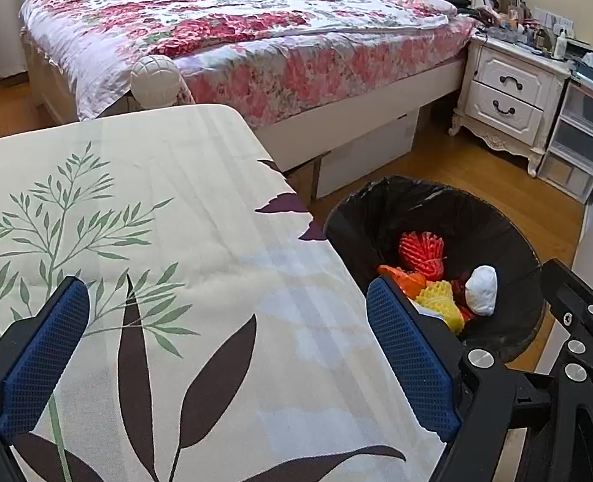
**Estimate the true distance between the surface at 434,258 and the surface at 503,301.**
Roughly 115 millimeters.

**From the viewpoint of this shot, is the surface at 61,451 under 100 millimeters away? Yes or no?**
no

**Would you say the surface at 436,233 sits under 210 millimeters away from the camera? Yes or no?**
no

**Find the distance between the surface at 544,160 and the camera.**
Estimated at 1558 millimeters.

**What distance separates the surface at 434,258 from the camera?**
It's 476 millimeters away.

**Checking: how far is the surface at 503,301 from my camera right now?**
Estimated at 392 millimeters.

